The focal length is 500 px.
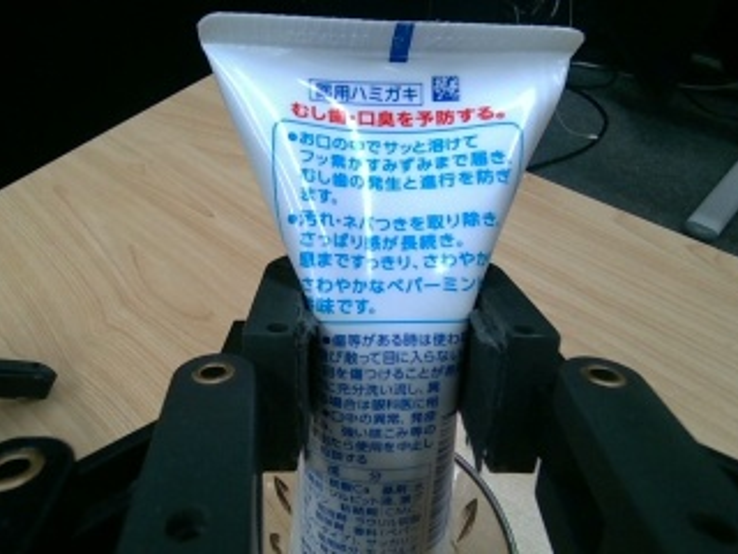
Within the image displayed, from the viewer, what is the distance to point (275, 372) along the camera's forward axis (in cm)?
7.7

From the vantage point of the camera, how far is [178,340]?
0.952ft

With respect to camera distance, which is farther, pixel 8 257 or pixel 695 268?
pixel 8 257

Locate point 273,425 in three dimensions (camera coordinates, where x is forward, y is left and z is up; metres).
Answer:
(0.079, 0.015, -0.024)

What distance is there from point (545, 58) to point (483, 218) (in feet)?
0.094

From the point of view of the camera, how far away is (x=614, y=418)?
66 mm

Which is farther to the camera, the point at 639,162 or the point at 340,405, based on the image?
the point at 639,162

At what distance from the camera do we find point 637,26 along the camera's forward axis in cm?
137.5

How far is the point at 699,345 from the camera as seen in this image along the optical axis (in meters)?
0.279

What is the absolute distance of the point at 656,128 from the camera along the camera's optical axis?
1480mm

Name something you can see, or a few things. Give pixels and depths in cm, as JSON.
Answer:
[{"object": "white tube", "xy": [388, 231], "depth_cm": 8.5}]

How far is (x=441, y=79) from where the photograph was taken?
83 mm

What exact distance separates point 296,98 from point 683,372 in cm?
26.7

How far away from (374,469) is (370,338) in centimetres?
2.4

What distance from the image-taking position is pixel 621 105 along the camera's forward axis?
1559mm

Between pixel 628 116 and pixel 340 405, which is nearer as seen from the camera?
pixel 340 405

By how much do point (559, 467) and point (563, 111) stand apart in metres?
1.666

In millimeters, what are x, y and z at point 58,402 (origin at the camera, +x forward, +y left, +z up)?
(266, 173, -70)
